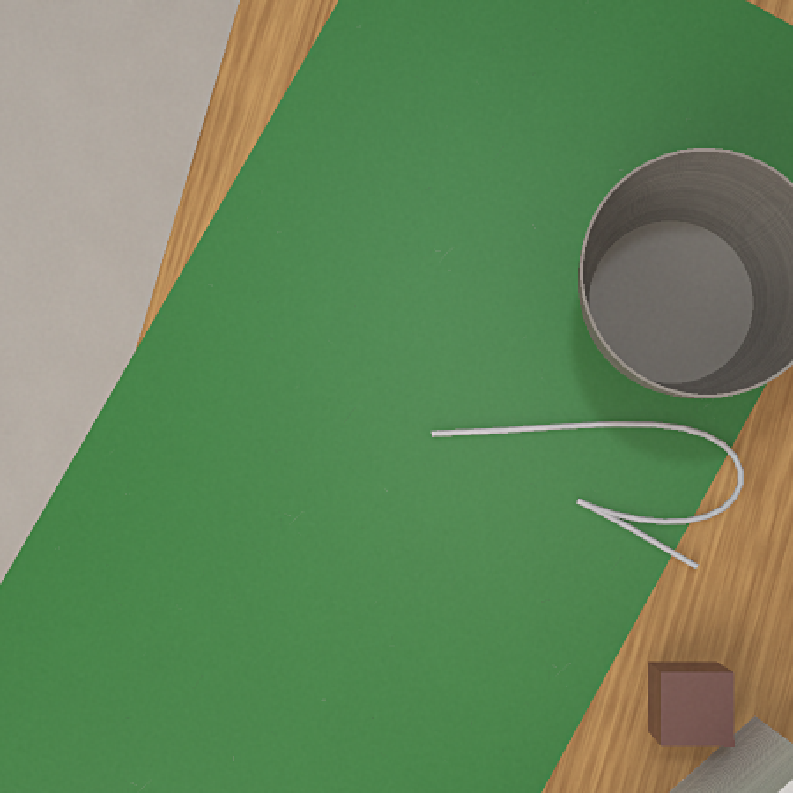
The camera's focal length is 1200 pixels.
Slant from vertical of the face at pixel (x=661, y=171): 5°
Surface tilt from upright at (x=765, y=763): 0°
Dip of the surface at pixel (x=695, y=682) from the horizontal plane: 0°
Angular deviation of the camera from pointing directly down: 5°
